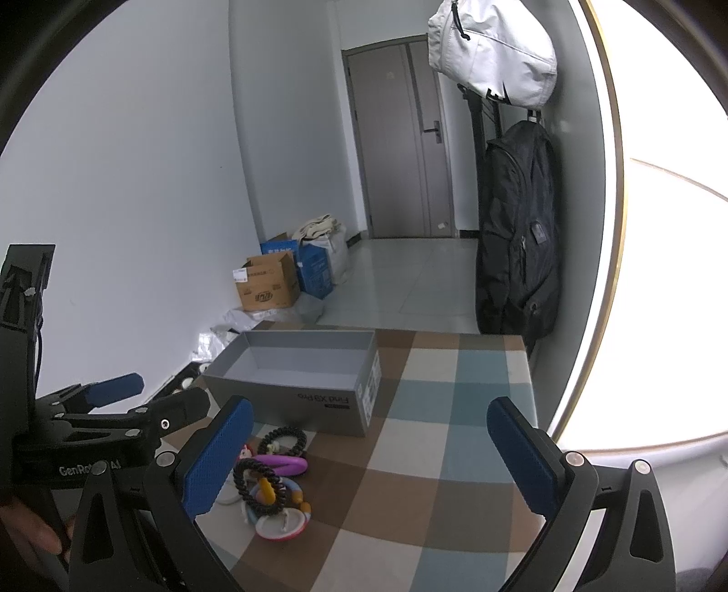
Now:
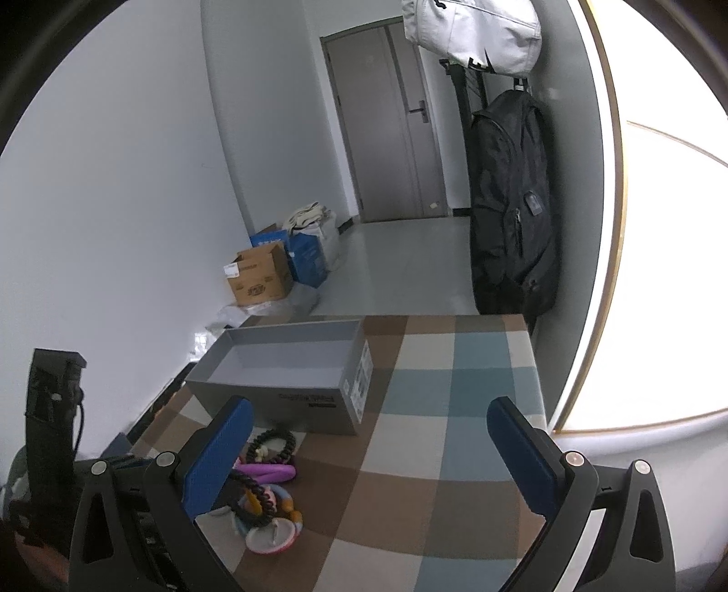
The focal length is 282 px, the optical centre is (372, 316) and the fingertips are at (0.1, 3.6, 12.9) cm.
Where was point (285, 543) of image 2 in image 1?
[295, 530]
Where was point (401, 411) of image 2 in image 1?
[407, 417]
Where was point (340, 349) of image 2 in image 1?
[355, 356]
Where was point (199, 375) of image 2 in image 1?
[215, 371]
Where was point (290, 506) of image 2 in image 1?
[300, 498]
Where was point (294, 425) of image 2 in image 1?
[306, 424]
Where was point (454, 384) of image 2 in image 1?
[456, 396]
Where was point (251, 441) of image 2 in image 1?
[262, 437]
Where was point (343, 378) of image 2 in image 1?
[358, 382]
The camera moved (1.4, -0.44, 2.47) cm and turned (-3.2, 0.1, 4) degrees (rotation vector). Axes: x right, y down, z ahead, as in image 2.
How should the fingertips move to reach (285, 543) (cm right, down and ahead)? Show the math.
Same point in image 1: (295, 530)
Lens distortion: too large to triangulate
Estimated depth ≈ 13.8 cm
Right of the camera ≈ -5.9 cm
Down from the camera ≈ 15.4 cm
From the fingertips = (right, down, depth) - fingertips = (-5.9, 15.4, 13.8) - (0.1, 3.6, 12.9) = (-6.0, 11.8, 0.9) cm
Between the fingers? no
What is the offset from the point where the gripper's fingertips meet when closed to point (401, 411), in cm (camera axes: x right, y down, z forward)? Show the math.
Same point in image 1: (407, 417)
Lens distortion: too large to triangulate
Estimated depth ≈ 25.2 cm
Right of the camera ≈ 2.8 cm
Down from the camera ≈ 8.9 cm
From the fingertips = (right, down, depth) - fingertips = (2.8, 8.9, 25.2) - (0.1, 3.6, 12.9) = (2.7, 5.3, 12.3) cm
Between the fingers? no
